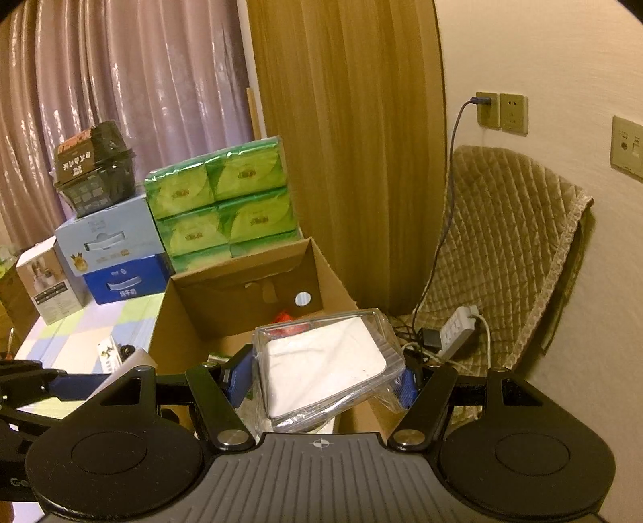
The white insert @ (322,366) is how far from the camera, in millimetres? Reply in plain English.
Estimated at 121 mm.

The surface at (140,155) is how far from the camera, in millimetres? Reply in plain English.
Estimated at 1271 mm.

The surface at (342,364) is how far from the camera, in millimetres? Reply in plain English.
Estimated at 119 mm.

The surface at (398,43) is how far from the camera, in millimetres? Reply in plain English.
Estimated at 586 mm.

The power strip @ (458,326) is how far from the camera, in millimetres? Reply in plain English.
Estimated at 666 mm.

The surface at (548,209) is how far from the camera, in millimetres? Reply in plain English.
Estimated at 416 mm.

Distance from camera to the surface at (122,116) minus distance to the surface at (494,223): what is it, in millimetres? Reply in plain English.
By about 539 mm.

